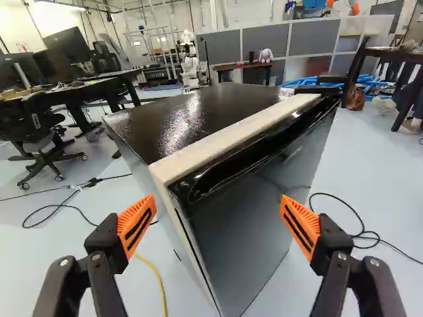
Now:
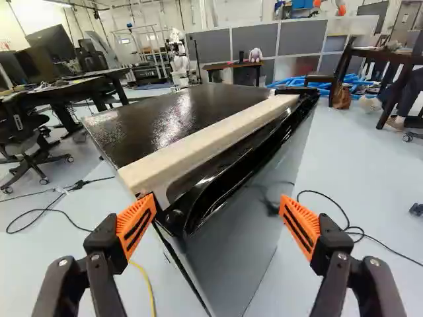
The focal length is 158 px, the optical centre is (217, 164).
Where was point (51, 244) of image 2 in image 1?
[65, 238]
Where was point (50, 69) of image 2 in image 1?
[66, 70]
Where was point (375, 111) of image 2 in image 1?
[390, 113]
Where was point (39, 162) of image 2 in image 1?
[54, 159]
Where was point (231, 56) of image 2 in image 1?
[241, 57]
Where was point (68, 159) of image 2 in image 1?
[82, 157]
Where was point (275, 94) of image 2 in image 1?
[295, 93]
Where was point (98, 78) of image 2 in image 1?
[112, 79]
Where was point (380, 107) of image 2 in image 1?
[395, 108]
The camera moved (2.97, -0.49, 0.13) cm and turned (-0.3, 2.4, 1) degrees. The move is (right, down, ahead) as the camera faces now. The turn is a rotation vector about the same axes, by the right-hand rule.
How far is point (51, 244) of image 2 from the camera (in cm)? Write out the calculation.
Match in image 1: (65, 238)
Lens distortion: too large to triangulate
Estimated depth ≈ 99.0 cm
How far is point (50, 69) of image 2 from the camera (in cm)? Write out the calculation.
Match in image 1: (66, 70)
Lens distortion: too large to triangulate
Estimated depth ≈ 140.5 cm
